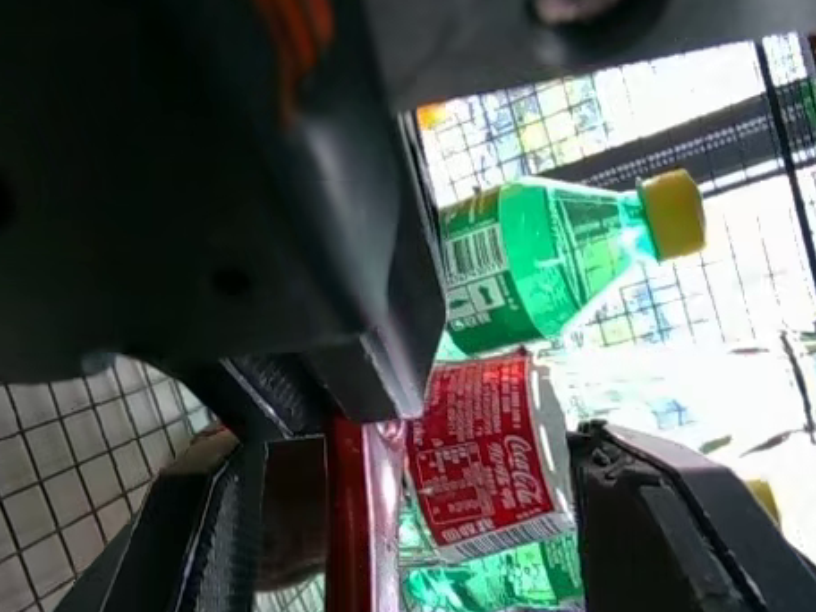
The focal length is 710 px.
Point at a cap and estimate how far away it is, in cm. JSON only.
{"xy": [671, 197], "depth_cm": 23.2}
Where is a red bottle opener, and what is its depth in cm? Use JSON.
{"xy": [365, 453], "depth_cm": 9.0}
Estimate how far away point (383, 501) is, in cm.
9.4
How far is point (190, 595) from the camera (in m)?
0.068
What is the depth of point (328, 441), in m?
0.090
